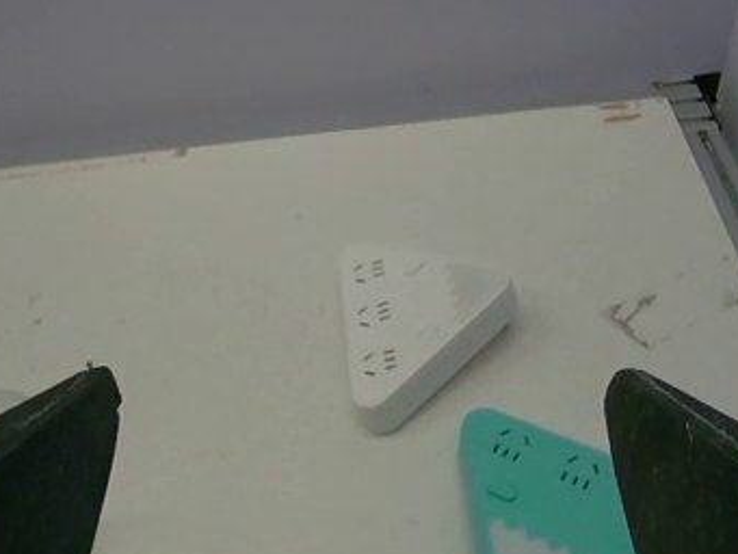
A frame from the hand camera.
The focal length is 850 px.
> Which sits closer to the camera, the teal triangular strip near 548,520 or the white triangular strip near 416,330, in this frame?
the teal triangular strip
> what depth is the point at 475,533 at
Answer in centimetres.
48.8 cm
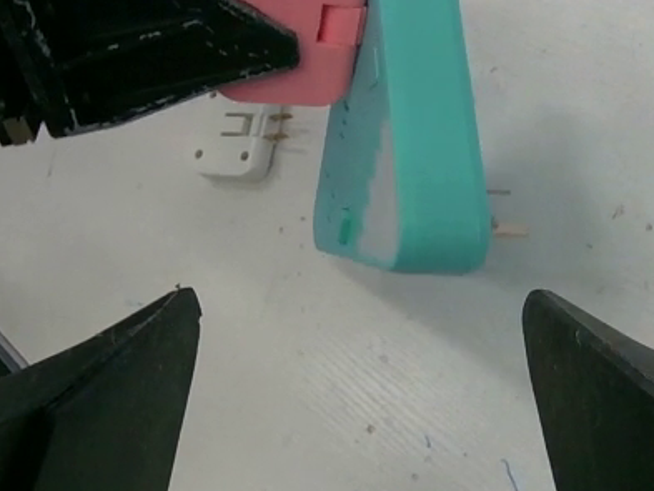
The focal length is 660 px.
> Which sits closer to the camera, the small white two-pin adapter near 247,148 or the point at 470,193, in this frame?
the point at 470,193
> what depth is the point at 120,461 at
Answer in centimetres.
10.5 cm
